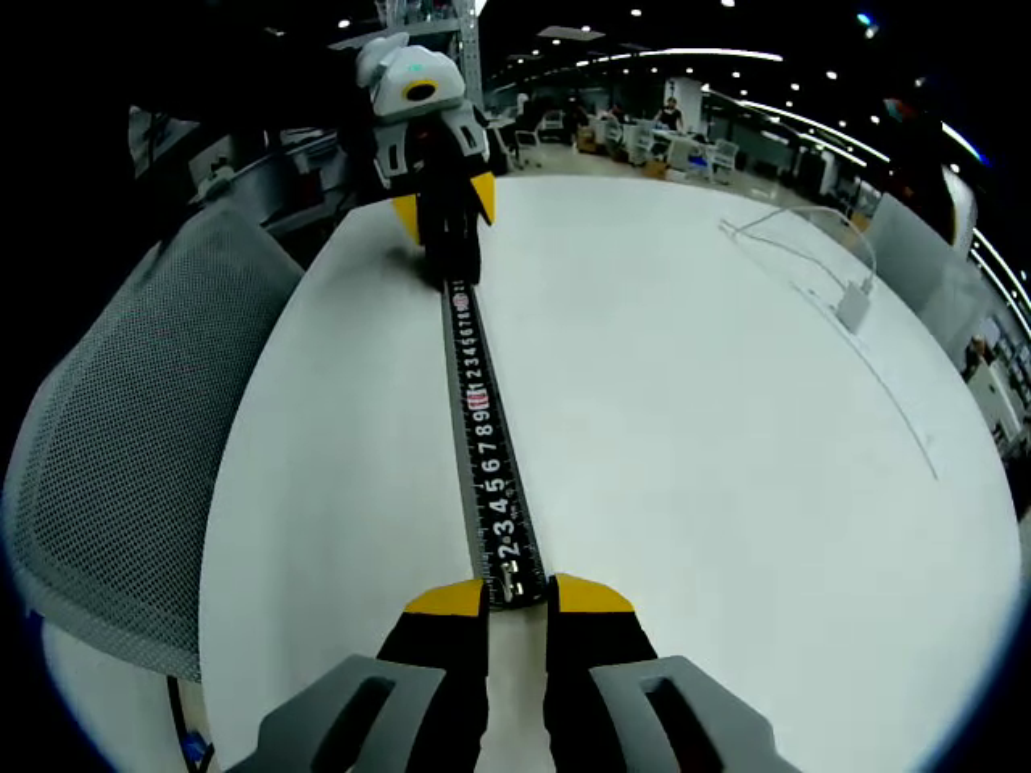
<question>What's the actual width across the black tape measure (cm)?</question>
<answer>2.6</answer>
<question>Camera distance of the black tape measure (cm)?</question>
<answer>12.0</answer>
